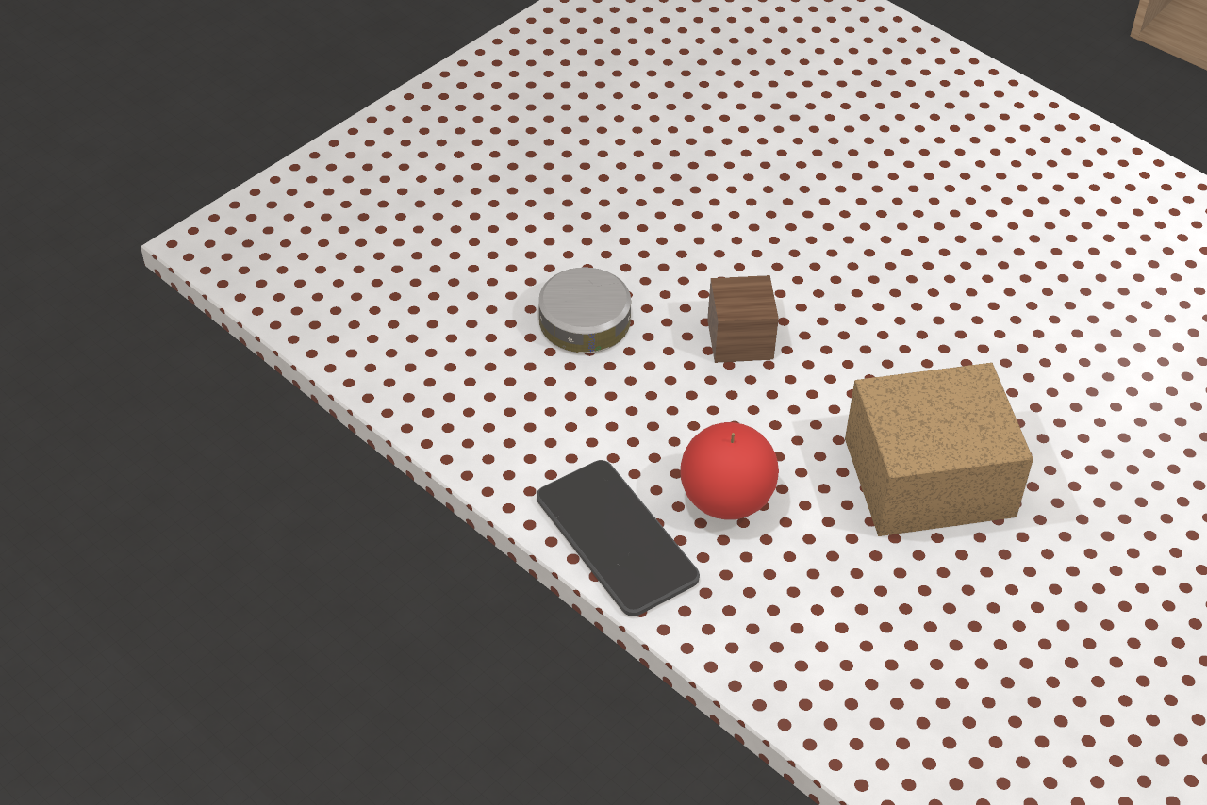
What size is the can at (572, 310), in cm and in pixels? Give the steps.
Physical size ≈ 8.4 cm
Edge pixels: (538, 310), (630, 310)
Apparent size = 630 - 538 = 92 px
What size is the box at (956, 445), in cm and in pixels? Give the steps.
Physical size ≈ 14.8 cm
Edge pixels: (852, 460), (1023, 436)
Apparent size = sqrt((1023 - 852)^2 + (460 - 436)^2) = 173 px
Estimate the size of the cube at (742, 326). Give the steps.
Physical size ≈ 7.6 cm
Edge pixels: (740, 277), (745, 360)
Apparent size = sqrt((745 - 740)^2 + (360 - 277)^2) = 83 px
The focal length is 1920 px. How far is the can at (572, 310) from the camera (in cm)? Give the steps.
Depth = focal length * physical size / apparent size = 1920 * 8.4 / 92 = 175.3 cm
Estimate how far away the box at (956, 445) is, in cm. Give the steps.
Depth = focal length * physical size / apparent size = 1920 * 14.8 / 173 = 164.3 cm
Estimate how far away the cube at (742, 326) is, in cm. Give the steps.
Depth = focal length * physical size / apparent size = 1920 * 7.6 / 83 = 175.8 cm
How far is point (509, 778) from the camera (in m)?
2.338
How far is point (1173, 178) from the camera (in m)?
1.936
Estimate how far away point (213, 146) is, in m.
3.091
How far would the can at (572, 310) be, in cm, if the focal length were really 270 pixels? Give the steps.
Depth = focal length * physical size / apparent size = 270 * 8.4 / 92 = 24.7 cm
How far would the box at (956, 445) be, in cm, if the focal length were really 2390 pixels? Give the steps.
Depth = focal length * physical size / apparent size = 2390 * 14.8 / 173 = 204.5 cm
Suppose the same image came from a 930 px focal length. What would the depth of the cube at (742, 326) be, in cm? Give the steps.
Depth = focal length * physical size / apparent size = 930 * 7.6 / 83 = 85.2 cm
